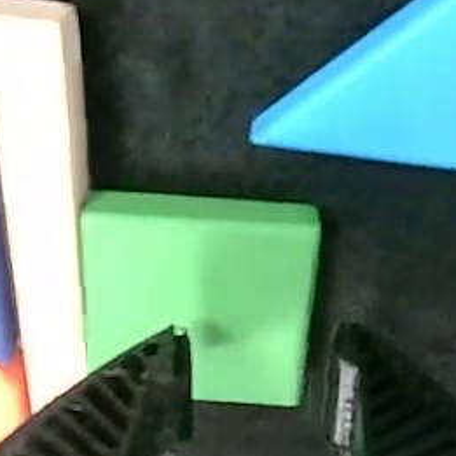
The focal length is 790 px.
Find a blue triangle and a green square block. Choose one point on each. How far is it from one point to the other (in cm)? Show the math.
Blue triangle: pixel (427, 91), depth ~ 10.7 cm
Green square block: pixel (222, 268), depth ~ 12.4 cm
Gap in the image plane ~ 3.7 cm
Depth gap = 12.4 - 10.7 = 1.7 cm
Distance = sqrt(gap in the image plane**2 + depth gap**2) = sqrt(3.7**2 + 1.7**2) = 4.1 cm
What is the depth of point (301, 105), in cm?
11.0
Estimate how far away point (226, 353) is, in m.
0.134
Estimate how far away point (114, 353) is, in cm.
13.6
